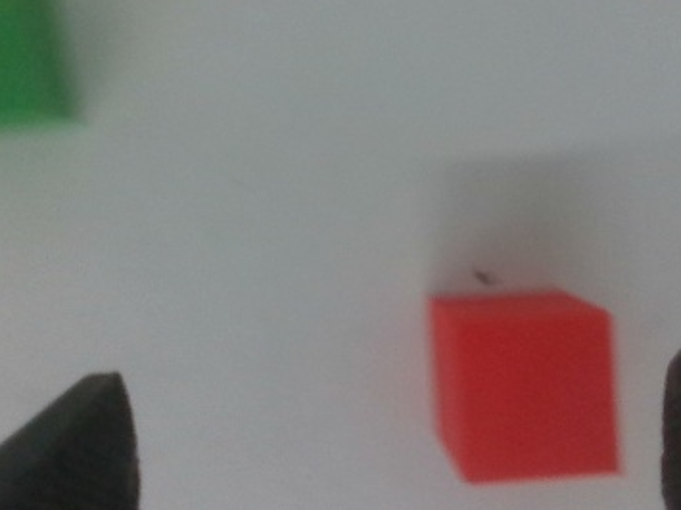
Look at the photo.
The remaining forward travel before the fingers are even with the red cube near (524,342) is 107 millimetres.
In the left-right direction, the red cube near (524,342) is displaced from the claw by 35 millimetres to the right.
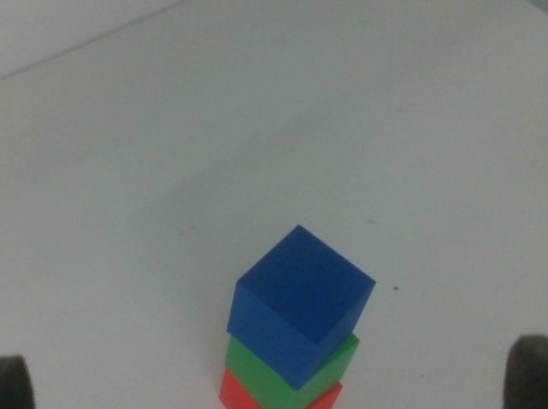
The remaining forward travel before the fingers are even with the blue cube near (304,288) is 228 millimetres.
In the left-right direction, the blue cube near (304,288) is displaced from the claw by 22 millimetres to the right.
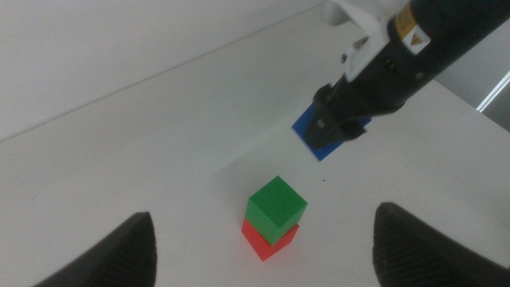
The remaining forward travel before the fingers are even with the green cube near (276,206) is 250 millimetres.
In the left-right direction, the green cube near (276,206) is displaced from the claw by 20 millimetres to the right.
